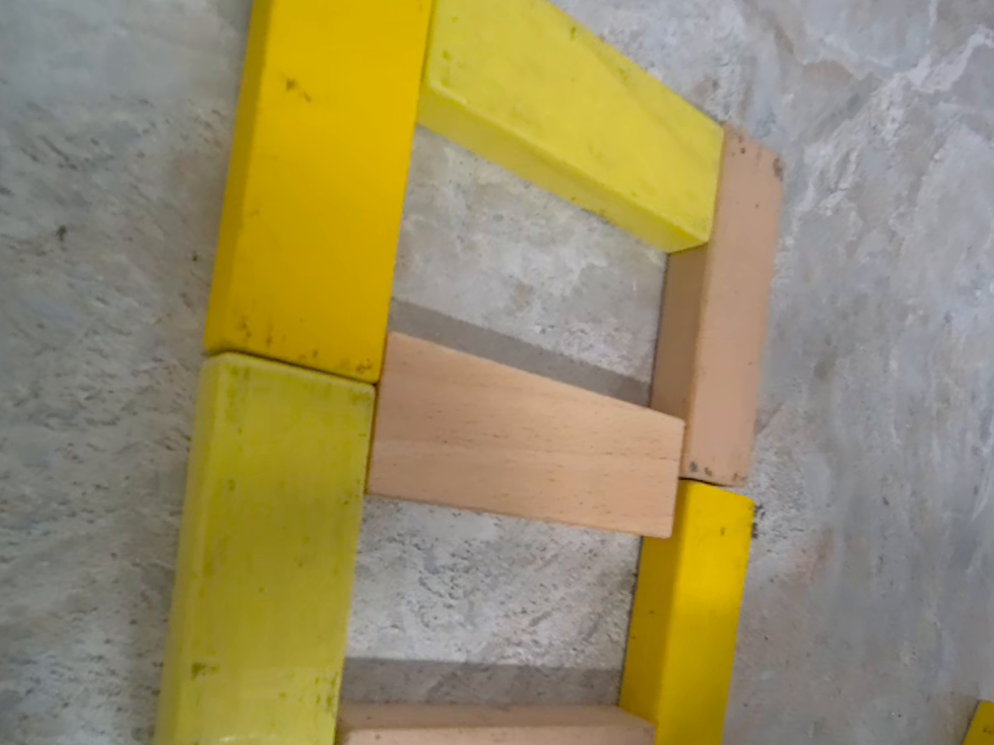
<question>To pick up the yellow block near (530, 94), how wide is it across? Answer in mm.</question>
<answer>Maybe 33 mm.</answer>
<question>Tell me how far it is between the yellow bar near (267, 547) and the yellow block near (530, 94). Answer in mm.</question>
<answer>Roughly 100 mm.</answer>
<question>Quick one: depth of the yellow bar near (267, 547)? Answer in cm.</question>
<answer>Approximately 11.4 cm.</answer>
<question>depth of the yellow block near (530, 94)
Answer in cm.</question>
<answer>About 14.0 cm from the camera.</answer>
